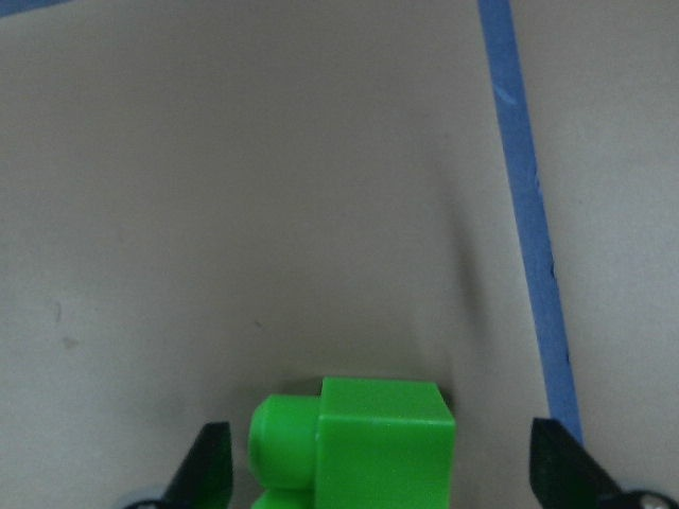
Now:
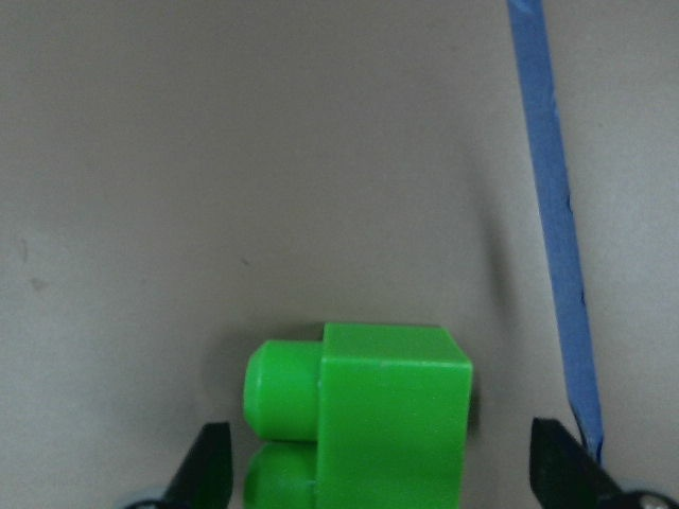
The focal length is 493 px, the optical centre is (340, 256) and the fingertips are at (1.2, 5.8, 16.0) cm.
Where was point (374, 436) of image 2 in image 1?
[367, 487]
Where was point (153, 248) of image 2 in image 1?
[171, 308]
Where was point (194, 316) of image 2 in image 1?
[206, 370]
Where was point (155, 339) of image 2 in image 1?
[171, 392]
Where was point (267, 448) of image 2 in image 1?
[269, 494]
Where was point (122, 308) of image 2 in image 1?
[144, 364]
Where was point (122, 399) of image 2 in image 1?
[142, 448]
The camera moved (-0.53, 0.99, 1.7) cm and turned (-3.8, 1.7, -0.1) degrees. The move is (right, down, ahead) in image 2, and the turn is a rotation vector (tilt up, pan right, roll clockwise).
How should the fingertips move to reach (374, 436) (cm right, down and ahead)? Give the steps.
In image 1: (367, 487)
Lens distortion: small
Corrected for the turn = (367, 487) rotated by (3.8, -1.7, 0.1) degrees = (351, 448)
Disparity in x = 351 - 374 = -23 px
Pixels from centre = 351 - 340 = 11 px
Depth = (focal length * move right - pixels from centre * move ahead) / disparity = (493 * (-0.53) - 11 * 1.7) / (-23) = (-261.29 - 18.7) / (-23) = -279.99 / (-23) = 12.2 cm
Right of the camera = (x - centre x) * depth / focal length = (374 - 340) * 12.2 / 493 = 0.8 cm
Down from the camera = (y - centre y) * depth / focal length = (436 - 256) * 12.2 / 493 = 4.5 cm
From the fingertips = (right, down, depth) - fingertips = (0.8, 4.5, 12.2) - (1.2, 5.8, 16.0) = (-0.4, -1.3, -3.8) cm
Between the fingers? maybe
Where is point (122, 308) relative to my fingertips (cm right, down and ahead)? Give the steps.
In image 1: (144, 364)
Lens distortion: small
Corrected for the turn = (144, 364) rotated by (3.8, -1.7, 0.1) degrees = (129, 331)
Disparity in y = 331 - 308 = 23 px
Pixels from centre = 331 - 256 = 75 px
Depth = (focal length * move down - pixels from centre * move ahead) / disparity = (493 * 0.99 - 75 * 1.7) / 23 = (488.07 - 127.5) / 23 = 360.57 / 23 = 15.7 cm
Right of the camera = (x - centre x) * depth / focal length = (122 - 340) * 15.7 / 493 = -6.9 cm
Down from the camera = (y - centre y) * depth / focal length = (308 - 256) * 15.7 / 493 = 1.7 cm
From the fingertips = (right, down, depth) - fingertips = (-6.9, 1.7, 15.7) - (1.2, 5.8, 16.0) = (-8.1, -4.1, -0.3) cm
Between the fingers? no
